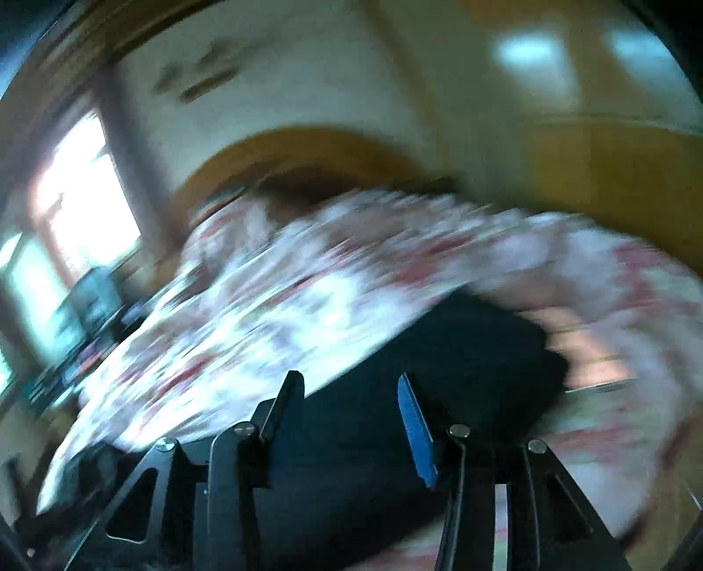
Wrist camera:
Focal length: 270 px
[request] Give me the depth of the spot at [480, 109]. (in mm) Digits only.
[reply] 949
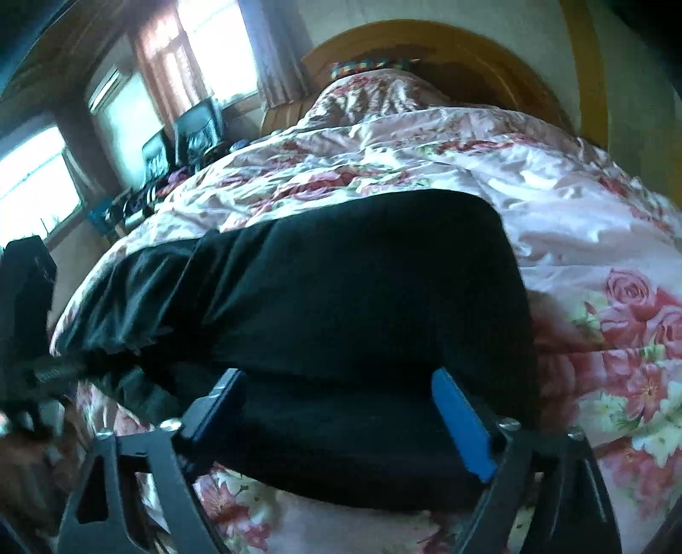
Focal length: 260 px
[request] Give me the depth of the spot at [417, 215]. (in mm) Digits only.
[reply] 151
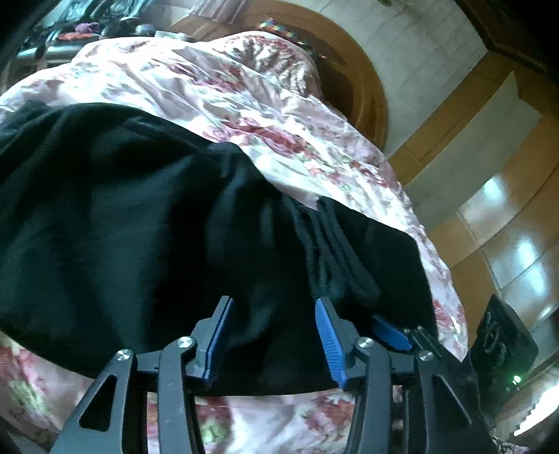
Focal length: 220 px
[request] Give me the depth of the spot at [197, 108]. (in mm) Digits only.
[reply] 288
